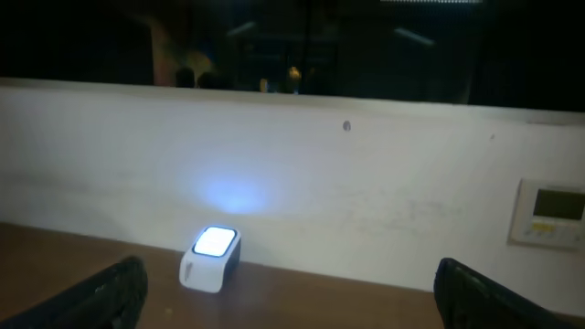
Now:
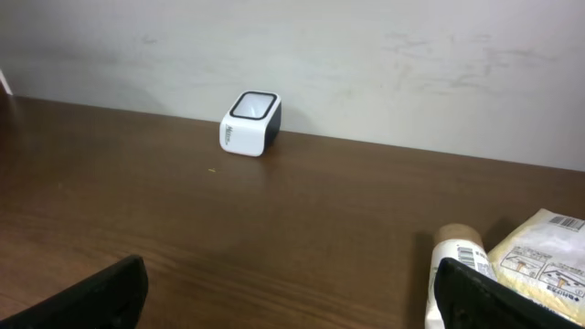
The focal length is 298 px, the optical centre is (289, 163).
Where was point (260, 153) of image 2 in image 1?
[217, 290]
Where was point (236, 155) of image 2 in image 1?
[194, 292]
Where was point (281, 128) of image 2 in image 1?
[241, 259]
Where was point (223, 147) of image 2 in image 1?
[182, 283]
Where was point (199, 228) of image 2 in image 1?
out of view
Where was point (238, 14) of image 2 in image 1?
[207, 160]
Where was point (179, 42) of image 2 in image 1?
[152, 178]
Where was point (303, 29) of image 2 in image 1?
[263, 176]
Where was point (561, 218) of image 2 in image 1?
out of view
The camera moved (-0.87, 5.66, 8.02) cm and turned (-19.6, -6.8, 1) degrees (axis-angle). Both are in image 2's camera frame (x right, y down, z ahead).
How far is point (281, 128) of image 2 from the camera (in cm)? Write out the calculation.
Match in image 1: (241, 259)
Lens distortion: small
Corrected for the turn = (241, 259) rotated by (19.6, 6.8, -1) degrees = (279, 154)
Shift in y = 154 - 128 = 26 px
Pixels from centre = 154 - 163 = -9 px
Depth = (focal length · move down - pixels from centre · move ahead) / shift = (298 · 5.66 - (-9) · 8.02) / 26 = (1686.68 - (-72.18)) / 26 = 1758.86 / 26 = 67.6 cm
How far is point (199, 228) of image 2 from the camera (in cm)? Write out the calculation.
Match in image 1: out of view, so can't triangulate
Depth ≈ 37.8 cm
